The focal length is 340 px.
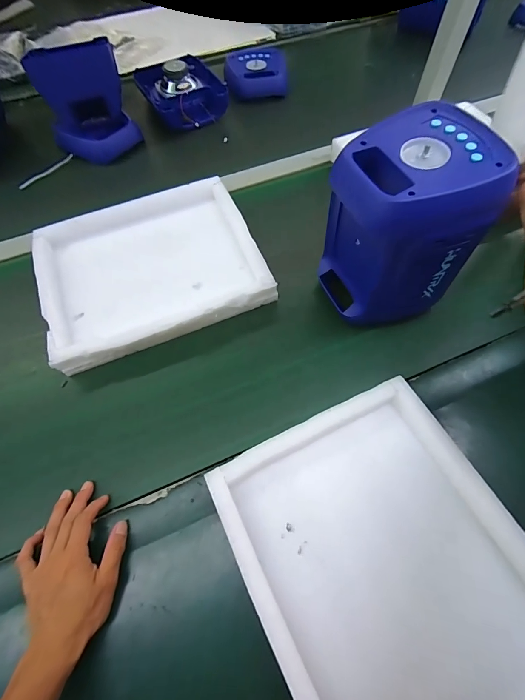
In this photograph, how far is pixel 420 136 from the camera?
15.42 inches

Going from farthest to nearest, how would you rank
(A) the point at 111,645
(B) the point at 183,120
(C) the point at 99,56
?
1. (B) the point at 183,120
2. (C) the point at 99,56
3. (A) the point at 111,645

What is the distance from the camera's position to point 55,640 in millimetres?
322

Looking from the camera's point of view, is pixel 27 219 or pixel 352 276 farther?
pixel 27 219

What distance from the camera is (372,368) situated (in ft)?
1.755

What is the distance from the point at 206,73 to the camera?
33.41 inches

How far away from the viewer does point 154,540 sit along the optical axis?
403 mm

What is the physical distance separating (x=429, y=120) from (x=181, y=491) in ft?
1.794

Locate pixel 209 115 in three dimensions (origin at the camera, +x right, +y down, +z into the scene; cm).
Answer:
(-13.0, -57.0, 81.8)

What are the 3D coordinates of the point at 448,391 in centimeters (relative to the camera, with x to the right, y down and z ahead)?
(26.4, 5.9, 47.7)

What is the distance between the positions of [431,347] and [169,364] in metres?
0.408

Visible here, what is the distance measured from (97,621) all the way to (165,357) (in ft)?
1.085

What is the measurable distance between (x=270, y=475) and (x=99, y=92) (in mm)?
857

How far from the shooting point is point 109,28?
105.5 cm

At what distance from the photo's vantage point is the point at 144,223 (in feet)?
2.160

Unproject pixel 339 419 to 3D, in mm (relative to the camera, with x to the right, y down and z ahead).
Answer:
(100, 89, 434)

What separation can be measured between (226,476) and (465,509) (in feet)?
0.931

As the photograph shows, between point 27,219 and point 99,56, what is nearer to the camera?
point 99,56

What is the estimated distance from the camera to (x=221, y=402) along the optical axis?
51.2 cm

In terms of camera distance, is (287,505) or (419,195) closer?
(419,195)

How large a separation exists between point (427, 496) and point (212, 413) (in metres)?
0.305

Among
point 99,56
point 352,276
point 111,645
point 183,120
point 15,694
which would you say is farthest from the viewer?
point 183,120

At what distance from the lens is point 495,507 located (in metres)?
0.380
